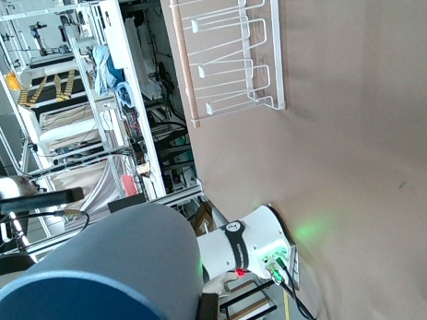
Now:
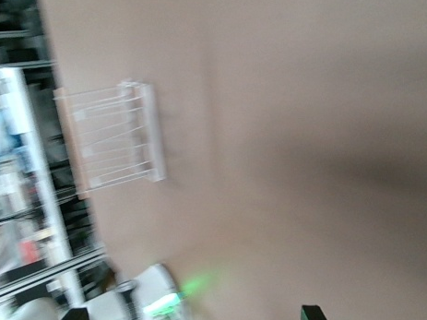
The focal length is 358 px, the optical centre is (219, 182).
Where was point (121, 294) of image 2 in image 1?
[230, 234]
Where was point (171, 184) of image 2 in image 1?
[291, 118]
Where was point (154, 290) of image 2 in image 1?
[266, 233]
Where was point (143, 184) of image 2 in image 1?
[254, 116]
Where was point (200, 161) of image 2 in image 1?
[340, 83]
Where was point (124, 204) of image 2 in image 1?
[230, 139]
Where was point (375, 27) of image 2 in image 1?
out of view
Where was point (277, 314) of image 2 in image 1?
out of view
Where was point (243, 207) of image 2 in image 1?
[400, 142]
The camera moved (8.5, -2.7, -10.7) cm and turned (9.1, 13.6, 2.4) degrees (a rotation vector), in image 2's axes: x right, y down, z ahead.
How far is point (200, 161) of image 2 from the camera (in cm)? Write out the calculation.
Match in image 1: (340, 83)
Lens distortion: small
With the camera's turn undone = (340, 83) rotated by (-9.1, -13.6, -2.4) degrees = (246, 143)
Shift in x = 246 − 200 = 46 px
Pixels from centre = 246 − 219 = 27 px
Depth = (focal length × move right − pixels from centre × move ahead) ÷ shift = (358 × 8.5 − 27 × (-10.7)) ÷ 46 = (3043 − (-288.9)) ÷ 46 = 3331.9 ÷ 46 = 72.4 cm
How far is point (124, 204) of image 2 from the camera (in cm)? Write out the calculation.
Match in image 1: (230, 139)
Lens distortion: small
With the camera's turn undone = (230, 139) rotated by (-9.1, -13.6, -2.4) degrees = (143, 197)
Shift in x = 143 − 124 = 19 px
Pixels from centre = 143 − 219 = -76 px
Depth = (focal length × move right − pixels from centre × move ahead) ÷ shift = (358 × 8.5 − (-76) × (-10.7)) ÷ 19 = (3043 − 813.2) ÷ 19 = 2229.8 ÷ 19 = 117.4 cm
